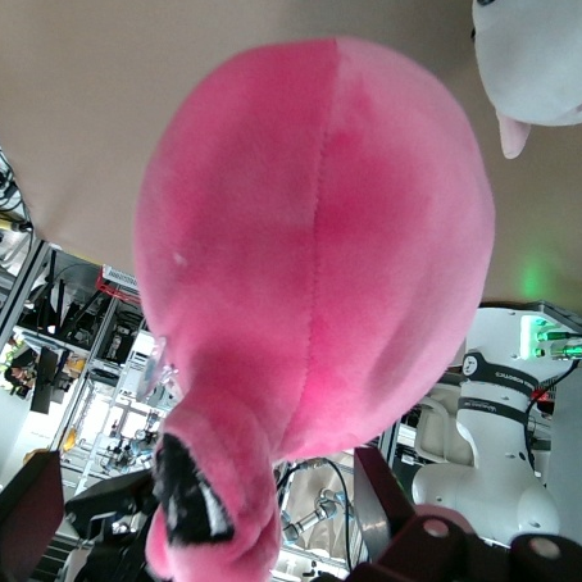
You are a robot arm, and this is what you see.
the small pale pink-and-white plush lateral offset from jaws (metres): right: 0.182
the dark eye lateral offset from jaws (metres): left: 0.009
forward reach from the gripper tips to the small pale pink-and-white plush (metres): 0.114
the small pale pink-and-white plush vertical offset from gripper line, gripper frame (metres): up: 0.170
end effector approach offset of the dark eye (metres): 0.042
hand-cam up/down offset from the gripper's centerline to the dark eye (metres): down: 0.037
